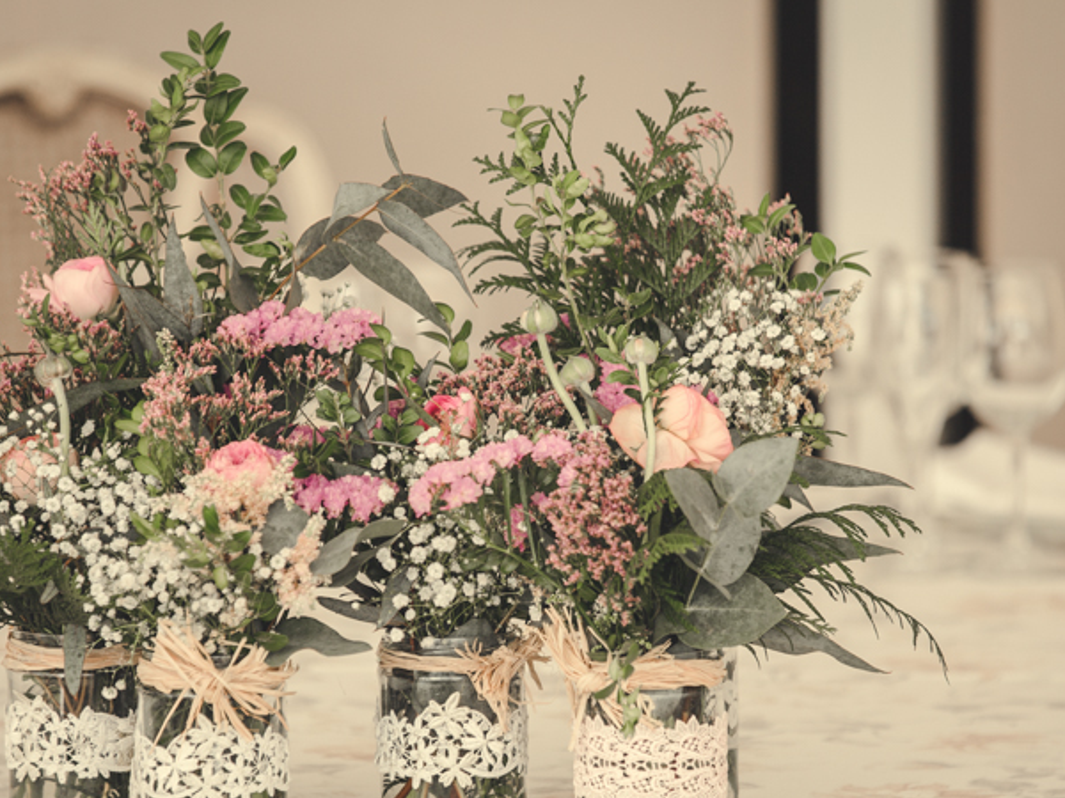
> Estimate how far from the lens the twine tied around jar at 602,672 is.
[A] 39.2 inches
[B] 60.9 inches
[A] 39.2 inches
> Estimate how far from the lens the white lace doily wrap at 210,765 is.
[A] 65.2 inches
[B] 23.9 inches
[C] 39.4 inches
[C] 39.4 inches
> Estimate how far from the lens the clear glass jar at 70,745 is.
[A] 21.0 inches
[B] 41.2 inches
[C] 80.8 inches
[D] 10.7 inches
[B] 41.2 inches
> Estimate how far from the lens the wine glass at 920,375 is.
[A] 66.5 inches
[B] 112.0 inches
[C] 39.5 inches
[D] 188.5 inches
[A] 66.5 inches
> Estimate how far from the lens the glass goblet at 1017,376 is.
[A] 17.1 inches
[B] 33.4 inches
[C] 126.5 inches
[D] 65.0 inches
[D] 65.0 inches
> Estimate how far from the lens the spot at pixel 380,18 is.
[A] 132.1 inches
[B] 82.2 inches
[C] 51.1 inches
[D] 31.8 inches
[A] 132.1 inches
